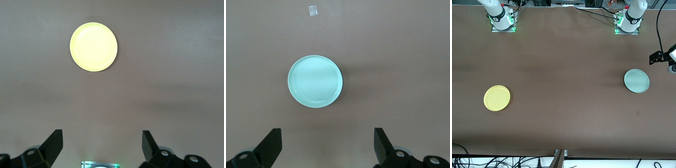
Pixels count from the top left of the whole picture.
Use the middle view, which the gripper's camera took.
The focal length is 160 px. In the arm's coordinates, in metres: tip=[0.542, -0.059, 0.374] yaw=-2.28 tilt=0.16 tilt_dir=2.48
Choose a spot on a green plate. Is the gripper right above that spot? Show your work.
Green plate: pixel (315, 81)
Going straight down, the gripper lands at: (334, 63)
Error right in the picture ~ -0.066 m
Error up in the picture ~ -0.064 m
Picture right, in the arm's axes = (cos(yaw), sin(yaw)) = (cos(-2.28), sin(-2.28)) = (-0.651, -0.759)
Picture up, in the arm's axes = (-sin(yaw), cos(yaw)) = (0.759, -0.651)
Move = error right * picture right + error up * picture up = -0.066 * (-0.651, -0.759) + (-0.064) * (0.759, -0.651) = (-0.006, 0.092) m
New position = tip + move = (0.542, -0.059) + (-0.006, 0.092) = (0.536, 0.033) m
Length of the move = sqrt((-0.006)**2 + 0.092**2) = 0.092 m
Lined up (within 0.02 m)? 0.092 >= 0.02, so no
